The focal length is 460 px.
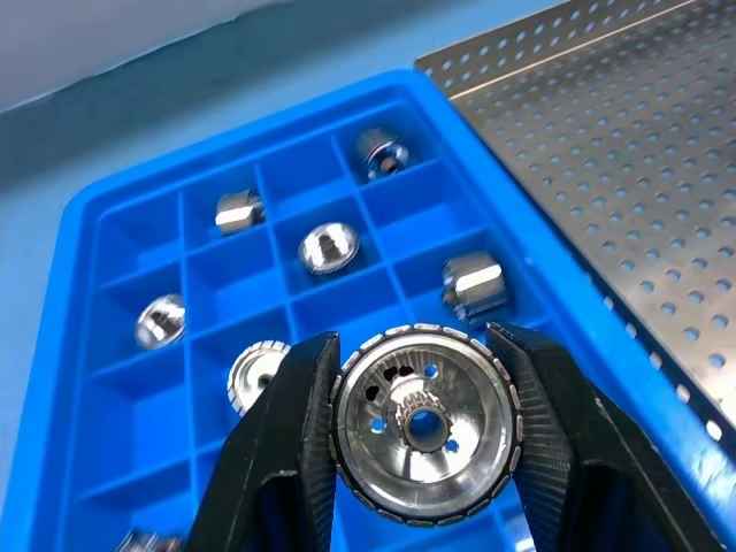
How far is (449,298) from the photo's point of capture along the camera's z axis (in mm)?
220

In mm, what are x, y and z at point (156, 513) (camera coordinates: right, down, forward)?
(-94, 104, 200)

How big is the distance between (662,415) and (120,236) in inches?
11.08

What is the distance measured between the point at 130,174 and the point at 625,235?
0.286m

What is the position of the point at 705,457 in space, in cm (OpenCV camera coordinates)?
(9.8, 5.2, 13.1)

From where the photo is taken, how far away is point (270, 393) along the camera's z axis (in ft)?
0.253

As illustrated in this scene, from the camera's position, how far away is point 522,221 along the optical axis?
196 mm

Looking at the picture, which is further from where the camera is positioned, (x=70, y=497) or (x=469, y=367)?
(x=70, y=497)

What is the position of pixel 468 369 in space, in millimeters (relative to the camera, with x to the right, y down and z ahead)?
(20, 18, 89)

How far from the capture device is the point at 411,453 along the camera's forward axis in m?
0.088

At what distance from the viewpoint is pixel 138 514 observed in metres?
0.201

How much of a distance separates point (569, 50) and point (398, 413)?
379 mm

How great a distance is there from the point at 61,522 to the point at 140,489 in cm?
2.8

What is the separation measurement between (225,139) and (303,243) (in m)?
0.077

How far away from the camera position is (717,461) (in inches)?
5.10

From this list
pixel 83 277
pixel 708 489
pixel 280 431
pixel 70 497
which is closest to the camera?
pixel 280 431

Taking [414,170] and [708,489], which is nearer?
[708,489]

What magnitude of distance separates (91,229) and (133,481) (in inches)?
5.70

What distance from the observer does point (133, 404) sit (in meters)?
0.233

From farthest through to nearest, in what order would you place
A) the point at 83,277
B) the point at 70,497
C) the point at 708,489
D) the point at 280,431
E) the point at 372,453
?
the point at 83,277 > the point at 70,497 > the point at 708,489 > the point at 372,453 > the point at 280,431

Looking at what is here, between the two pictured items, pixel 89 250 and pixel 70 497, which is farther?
pixel 89 250

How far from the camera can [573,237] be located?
26.2 centimetres

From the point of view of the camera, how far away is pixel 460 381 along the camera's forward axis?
0.294ft
